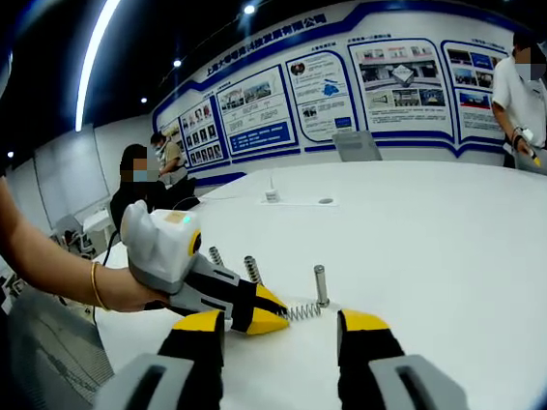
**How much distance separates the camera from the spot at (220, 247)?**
0.433 m

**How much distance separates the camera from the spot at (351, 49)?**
1.550 m

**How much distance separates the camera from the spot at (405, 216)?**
0.369 m

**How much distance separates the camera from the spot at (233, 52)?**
2.260 m

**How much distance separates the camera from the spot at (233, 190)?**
0.956 m

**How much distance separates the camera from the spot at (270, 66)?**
2.108 m

